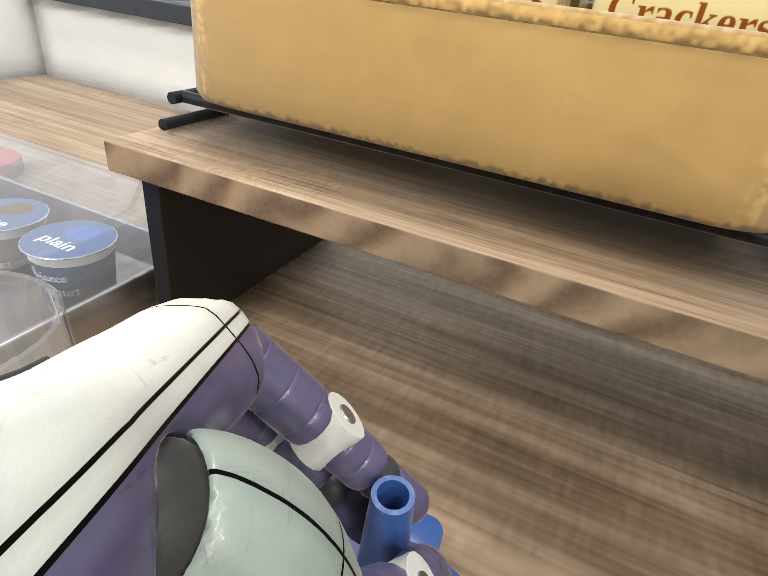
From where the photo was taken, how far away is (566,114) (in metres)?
0.25

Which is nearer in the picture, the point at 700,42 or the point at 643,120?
the point at 700,42

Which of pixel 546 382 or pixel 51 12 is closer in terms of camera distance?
pixel 546 382

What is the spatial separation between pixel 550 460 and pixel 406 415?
101 mm

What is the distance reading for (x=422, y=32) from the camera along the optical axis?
0.26 m

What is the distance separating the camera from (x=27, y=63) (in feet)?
3.61

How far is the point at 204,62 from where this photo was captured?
0.32 m

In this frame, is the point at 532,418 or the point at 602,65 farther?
the point at 532,418

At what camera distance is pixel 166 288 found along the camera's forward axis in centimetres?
40.1

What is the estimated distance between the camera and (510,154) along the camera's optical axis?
0.27 m

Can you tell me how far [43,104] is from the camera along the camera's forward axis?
3.099 ft

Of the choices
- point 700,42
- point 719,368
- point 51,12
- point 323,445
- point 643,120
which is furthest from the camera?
point 51,12

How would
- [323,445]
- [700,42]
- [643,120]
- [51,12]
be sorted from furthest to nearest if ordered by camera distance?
[51,12], [643,120], [700,42], [323,445]

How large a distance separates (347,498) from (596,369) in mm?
339

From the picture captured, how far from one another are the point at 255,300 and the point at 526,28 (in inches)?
12.99

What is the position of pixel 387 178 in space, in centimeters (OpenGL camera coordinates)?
(0.2, 6.7, -32.6)

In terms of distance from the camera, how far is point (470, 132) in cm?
27.0

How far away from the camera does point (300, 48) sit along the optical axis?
29.1 cm

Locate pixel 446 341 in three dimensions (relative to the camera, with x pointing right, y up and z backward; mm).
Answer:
(54, -46, -460)

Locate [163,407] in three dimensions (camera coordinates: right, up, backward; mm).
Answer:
(-34, -18, -81)

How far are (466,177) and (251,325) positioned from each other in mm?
244

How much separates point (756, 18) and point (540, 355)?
0.29 metres

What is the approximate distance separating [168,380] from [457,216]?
0.720ft
